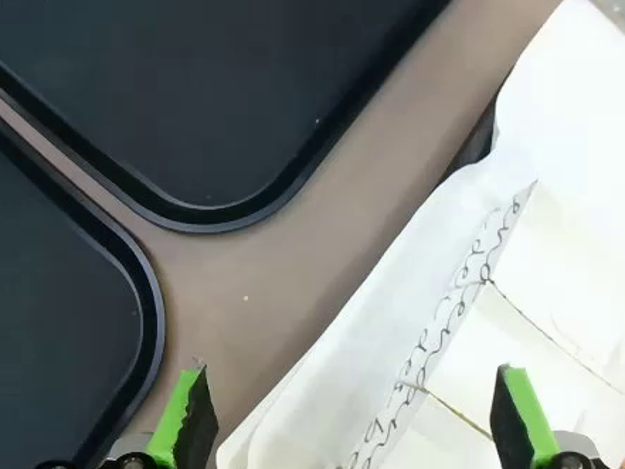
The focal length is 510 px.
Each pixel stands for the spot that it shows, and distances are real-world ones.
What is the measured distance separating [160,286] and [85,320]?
0.045 meters

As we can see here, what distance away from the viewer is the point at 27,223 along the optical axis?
0.834 ft

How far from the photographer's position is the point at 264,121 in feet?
0.900

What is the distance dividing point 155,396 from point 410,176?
0.179 meters

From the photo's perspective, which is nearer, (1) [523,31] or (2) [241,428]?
(2) [241,428]

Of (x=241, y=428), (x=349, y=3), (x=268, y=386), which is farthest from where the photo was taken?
(x=349, y=3)

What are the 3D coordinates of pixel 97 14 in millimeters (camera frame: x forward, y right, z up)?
(276, -133, 134)

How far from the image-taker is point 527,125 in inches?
9.98

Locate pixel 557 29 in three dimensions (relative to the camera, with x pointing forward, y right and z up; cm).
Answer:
(26.0, 14.2, 12.1)

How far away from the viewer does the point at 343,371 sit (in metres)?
0.217

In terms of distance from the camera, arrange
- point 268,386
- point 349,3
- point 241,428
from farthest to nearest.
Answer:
point 349,3 → point 268,386 → point 241,428

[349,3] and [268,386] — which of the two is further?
[349,3]

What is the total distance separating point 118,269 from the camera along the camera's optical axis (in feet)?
0.839

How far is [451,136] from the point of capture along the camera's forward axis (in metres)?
0.283

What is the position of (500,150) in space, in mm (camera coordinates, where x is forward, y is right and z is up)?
(250, 97, 43)

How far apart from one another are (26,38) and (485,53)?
0.944 feet

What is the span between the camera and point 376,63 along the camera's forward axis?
286 millimetres

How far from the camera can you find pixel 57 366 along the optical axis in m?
0.244

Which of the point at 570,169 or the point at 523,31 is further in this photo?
the point at 523,31

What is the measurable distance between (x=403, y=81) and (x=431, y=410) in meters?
0.182

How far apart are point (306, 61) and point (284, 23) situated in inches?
1.15

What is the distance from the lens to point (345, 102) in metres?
0.280

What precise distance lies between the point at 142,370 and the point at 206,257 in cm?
6.8
